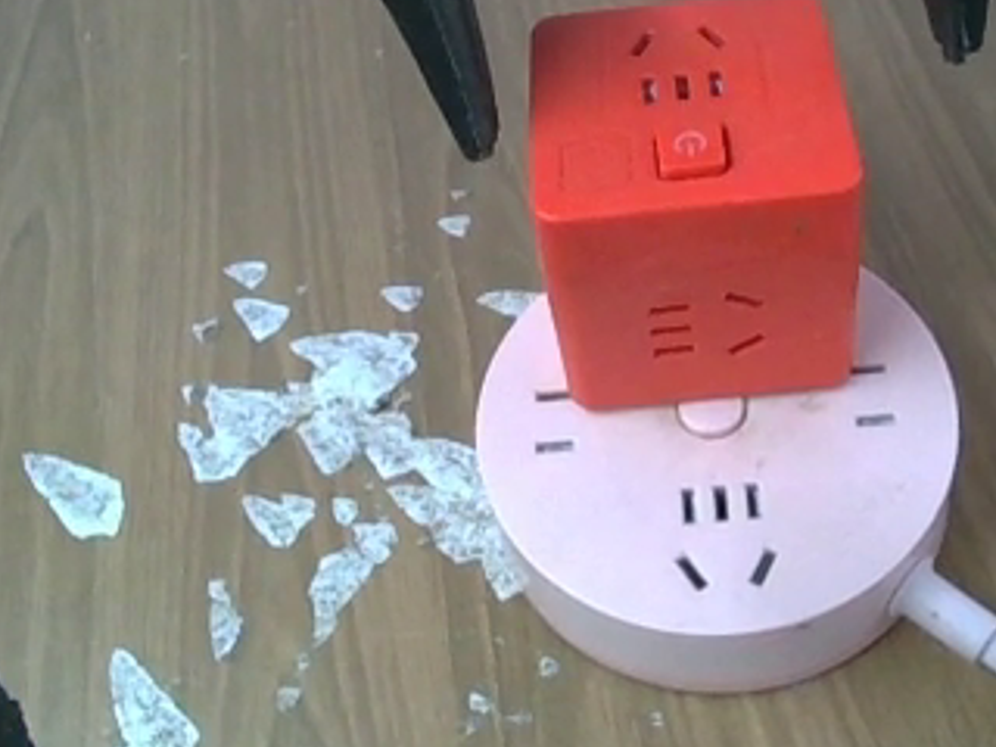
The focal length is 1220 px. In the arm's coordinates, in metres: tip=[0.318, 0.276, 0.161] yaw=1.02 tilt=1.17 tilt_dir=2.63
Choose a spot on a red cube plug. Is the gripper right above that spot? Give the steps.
Red cube plug: at (695, 203)
Spot straight below the gripper: below the picture
Offset right in the picture ≈ 0.012 m
Offset up in the picture ≈ 0.110 m
Picture right, in the arm's axes = (cos(yaw), sin(yaw)) = (cos(1.02), sin(1.02)) = (0.523, 0.852)
Picture up, in the arm's axes = (-sin(yaw), cos(yaw)) = (-0.852, 0.523)
Move = offset right × picture right + offset up × picture up = 0.012 × (0.523, 0.852) + 0.110 × (-0.852, 0.523) = (-0.087, 0.068) m
New position = tip + move = (0.318, 0.276) + (-0.087, 0.068) = (0.231, 0.344) m
Length of the move = √((-0.087)² + 0.068²) = 0.110 m
Lined up (within 0.02 m)? 0.110 ≥ 0.02, so no
